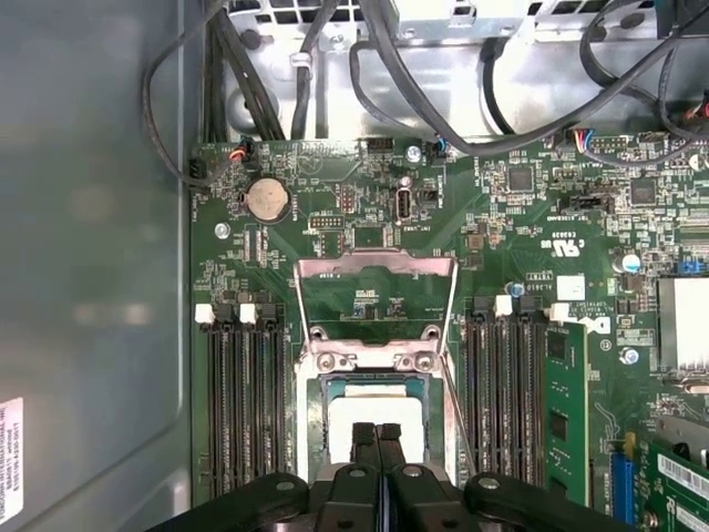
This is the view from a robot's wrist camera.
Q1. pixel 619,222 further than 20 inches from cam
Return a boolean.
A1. false

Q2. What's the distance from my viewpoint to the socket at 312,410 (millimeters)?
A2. approx. 211 millimeters

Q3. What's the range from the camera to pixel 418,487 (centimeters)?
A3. approx. 10.3 centimeters

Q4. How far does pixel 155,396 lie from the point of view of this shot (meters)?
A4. approx. 0.186 meters

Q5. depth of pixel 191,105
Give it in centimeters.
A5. approx. 22.1 centimeters

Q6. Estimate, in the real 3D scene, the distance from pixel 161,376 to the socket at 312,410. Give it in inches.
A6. approx. 2.8 inches

